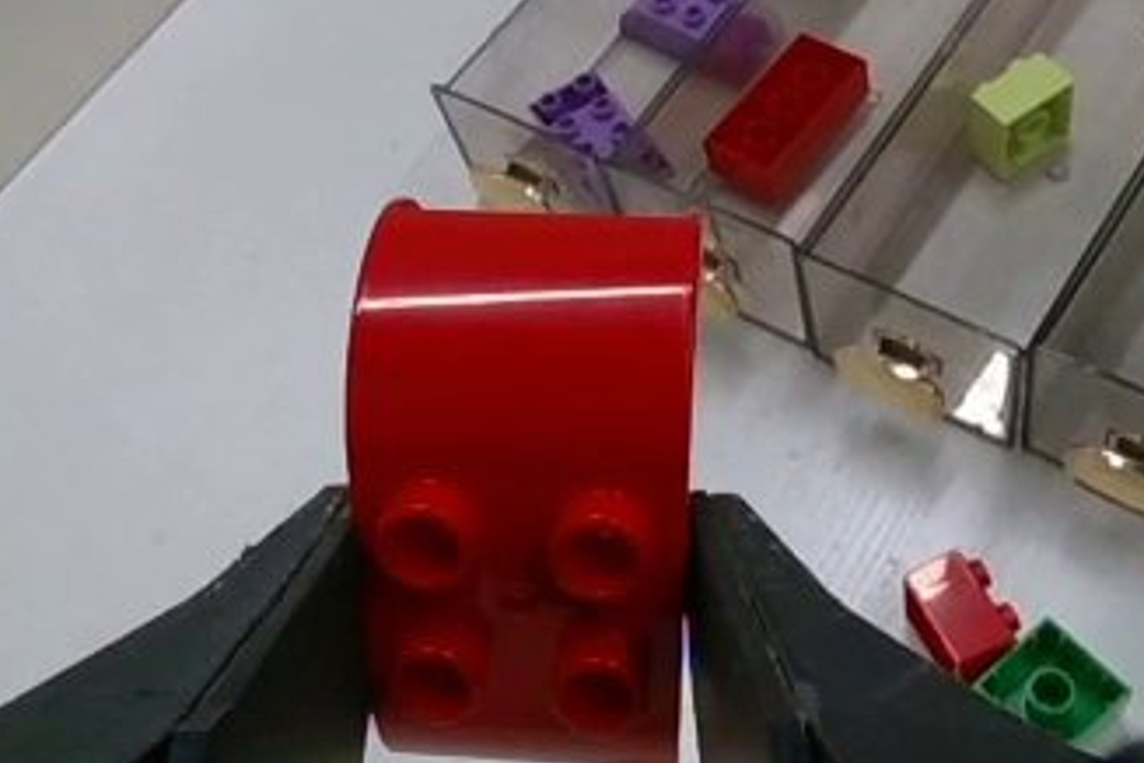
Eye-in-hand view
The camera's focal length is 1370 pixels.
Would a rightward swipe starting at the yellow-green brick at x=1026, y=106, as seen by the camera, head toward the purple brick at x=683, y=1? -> no
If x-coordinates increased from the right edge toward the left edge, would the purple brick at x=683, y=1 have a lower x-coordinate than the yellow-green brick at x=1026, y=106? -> no
